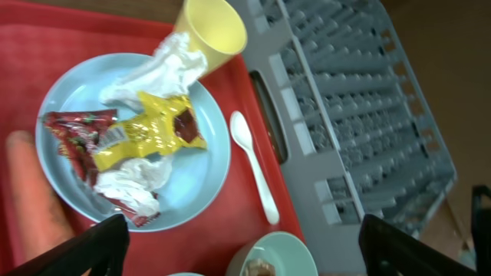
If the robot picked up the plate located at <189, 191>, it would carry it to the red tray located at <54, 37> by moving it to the left in the frame.
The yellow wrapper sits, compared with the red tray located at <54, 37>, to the right in the photo.
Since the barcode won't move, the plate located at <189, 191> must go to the left in the image to meet it.
